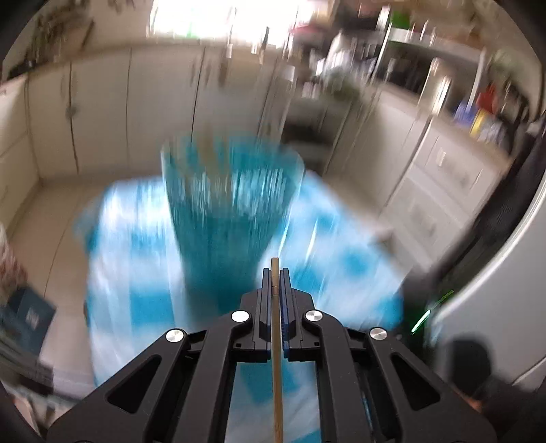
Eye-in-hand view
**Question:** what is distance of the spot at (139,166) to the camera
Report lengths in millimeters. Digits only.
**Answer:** 1022

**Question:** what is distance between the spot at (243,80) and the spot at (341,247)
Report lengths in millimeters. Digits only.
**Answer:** 873

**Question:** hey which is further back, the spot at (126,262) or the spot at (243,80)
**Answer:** spot at (243,80)

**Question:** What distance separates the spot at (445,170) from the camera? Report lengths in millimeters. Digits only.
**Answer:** 547

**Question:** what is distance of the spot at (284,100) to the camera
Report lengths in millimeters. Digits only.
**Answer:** 870

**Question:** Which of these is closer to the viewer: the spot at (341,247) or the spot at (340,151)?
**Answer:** spot at (341,247)

